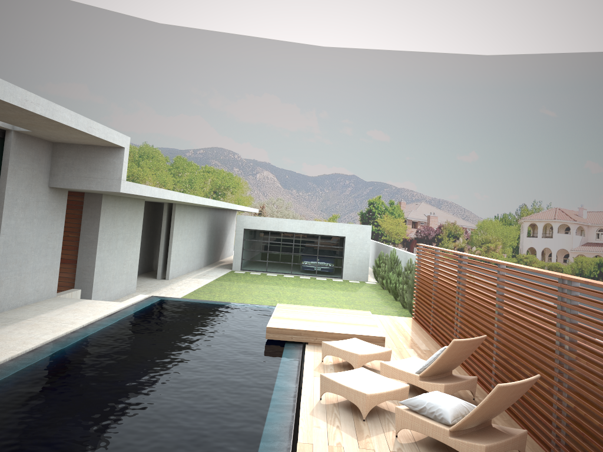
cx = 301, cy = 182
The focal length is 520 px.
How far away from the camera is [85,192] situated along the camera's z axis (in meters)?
13.4

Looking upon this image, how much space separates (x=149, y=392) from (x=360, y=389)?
2376 millimetres

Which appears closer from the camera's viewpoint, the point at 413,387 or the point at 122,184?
the point at 413,387

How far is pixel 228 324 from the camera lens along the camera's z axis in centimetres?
990

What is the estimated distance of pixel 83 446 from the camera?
4.46 meters

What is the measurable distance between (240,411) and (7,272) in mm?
6149

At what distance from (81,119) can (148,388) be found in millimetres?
4702

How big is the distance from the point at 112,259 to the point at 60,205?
11.6 ft

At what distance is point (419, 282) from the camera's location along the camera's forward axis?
38.5 ft

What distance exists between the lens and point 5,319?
29.1ft

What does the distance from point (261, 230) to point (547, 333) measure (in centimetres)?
2154

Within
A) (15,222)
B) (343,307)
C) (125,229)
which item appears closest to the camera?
(15,222)

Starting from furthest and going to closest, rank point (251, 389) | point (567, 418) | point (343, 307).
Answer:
point (343, 307)
point (251, 389)
point (567, 418)

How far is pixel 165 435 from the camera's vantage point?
15.8ft

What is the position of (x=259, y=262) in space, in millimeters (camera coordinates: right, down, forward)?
(-2120, 4023, 26202)

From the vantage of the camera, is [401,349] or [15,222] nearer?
[401,349]

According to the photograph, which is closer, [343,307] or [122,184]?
[122,184]

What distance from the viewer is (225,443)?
187 inches

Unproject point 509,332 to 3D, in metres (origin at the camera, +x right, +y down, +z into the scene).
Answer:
(2.58, 1.87, 6.48)

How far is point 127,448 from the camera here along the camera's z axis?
4497mm

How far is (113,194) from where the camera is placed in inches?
522

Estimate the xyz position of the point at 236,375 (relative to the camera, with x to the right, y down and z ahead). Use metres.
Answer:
(-0.85, 2.52, 6.78)

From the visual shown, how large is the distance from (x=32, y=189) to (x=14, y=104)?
12.5ft
